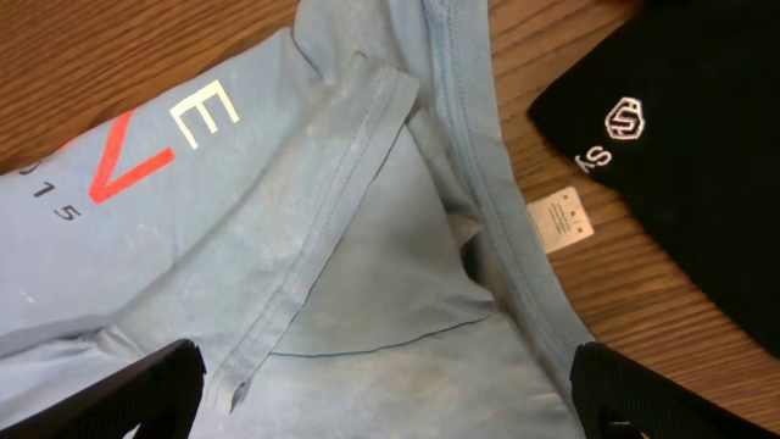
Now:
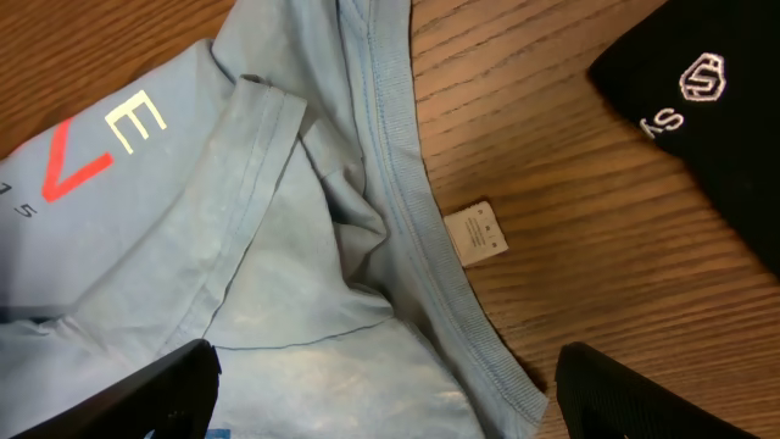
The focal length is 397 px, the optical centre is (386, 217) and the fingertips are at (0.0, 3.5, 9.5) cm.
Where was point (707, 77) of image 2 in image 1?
[628, 118]
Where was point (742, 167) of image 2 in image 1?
[666, 197]
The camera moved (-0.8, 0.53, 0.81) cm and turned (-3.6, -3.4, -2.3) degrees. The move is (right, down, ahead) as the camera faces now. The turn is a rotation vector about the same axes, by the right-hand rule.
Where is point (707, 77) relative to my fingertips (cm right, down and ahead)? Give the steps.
Match in image 1: (628, 118)
Lens distortion: small
Without the rotation = (628, 118) rotated by (3.6, 3.4, 2.3) degrees = (671, 97)
Shift in x = 671 - 707 = -36 px
Pixels from centre = 671 - 386 = 285 px
Depth = (focal length × move right - pixels from centre × move ahead) / shift = (397 × (-0.8) - 285 × 0.81) / (-36) = (-317.6 - 230.85) / (-36) = -548.45 / (-36) = 15.2 cm
Right of the camera ≈ 12.5 cm
Down from the camera ≈ -5.4 cm
From the fingertips = (right, down, depth) - fingertips = (12.5, -5.4, 15.2) - (0.0, 3.5, 9.5) = (12.5, -8.9, 5.7) cm
Is that point where the fingertips would close? no
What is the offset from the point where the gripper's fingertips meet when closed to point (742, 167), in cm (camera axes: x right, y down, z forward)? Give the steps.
Match in image 1: (666, 197)
Lens distortion: small
Without the rotation = (666, 197) rotated by (3.6, 3.4, 2.3) degrees = (705, 183)
Shift in x = 705 - 742 = -37 px
Pixels from centre = 705 - 386 = 319 px
Depth = (focal length × move right - pixels from centre × move ahead) / shift = (397 × (-0.8) - 319 × 0.81) / (-37) = (-317.6 - 258.39) / (-37) = -575.99 / (-37) = 15.6 cm
Right of the camera ≈ 14.2 cm
Down from the camera ≈ -2.0 cm
From the fingertips = (right, down, depth) - fingertips = (14.2, -2.0, 15.6) - (0.0, 3.5, 9.5) = (14.2, -5.5, 6.1) cm
Is that point where the fingertips would close? no
